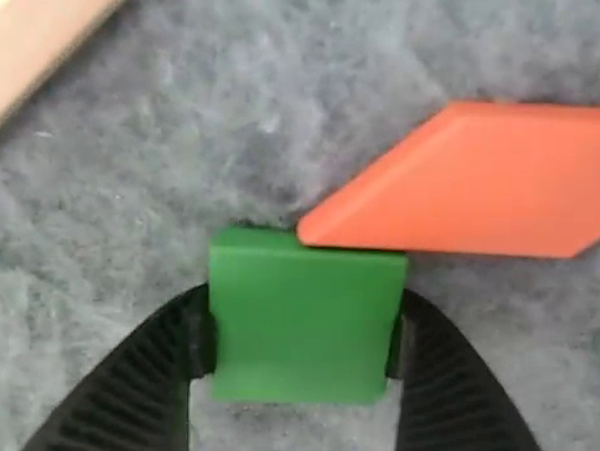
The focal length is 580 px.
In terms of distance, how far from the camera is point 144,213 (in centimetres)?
11.1

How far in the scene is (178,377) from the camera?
98 millimetres

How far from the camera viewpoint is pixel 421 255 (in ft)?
0.366

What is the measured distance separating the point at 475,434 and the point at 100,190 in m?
0.077

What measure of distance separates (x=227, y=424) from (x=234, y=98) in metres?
0.077

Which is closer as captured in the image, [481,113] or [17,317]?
[481,113]

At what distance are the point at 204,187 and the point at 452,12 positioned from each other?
52mm

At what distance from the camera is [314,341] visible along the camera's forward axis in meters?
0.110

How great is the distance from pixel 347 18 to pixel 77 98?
0.048 m

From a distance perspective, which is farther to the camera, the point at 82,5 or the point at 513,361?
the point at 513,361

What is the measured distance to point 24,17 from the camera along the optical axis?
88 mm

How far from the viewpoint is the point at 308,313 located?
0.352 feet

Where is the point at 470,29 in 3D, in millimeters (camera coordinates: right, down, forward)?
(27, -31, 92)

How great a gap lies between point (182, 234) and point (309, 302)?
28mm

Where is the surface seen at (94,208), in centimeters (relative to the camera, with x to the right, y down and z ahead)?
(-3.9, -0.3, 11.2)

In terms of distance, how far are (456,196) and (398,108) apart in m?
0.018

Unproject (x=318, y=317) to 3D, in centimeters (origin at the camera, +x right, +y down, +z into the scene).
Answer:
(0.3, 1.7, 10.8)

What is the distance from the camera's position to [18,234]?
115 millimetres

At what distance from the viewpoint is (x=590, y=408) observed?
12.8 cm

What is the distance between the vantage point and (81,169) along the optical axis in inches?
4.26

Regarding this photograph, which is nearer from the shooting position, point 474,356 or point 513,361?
point 474,356
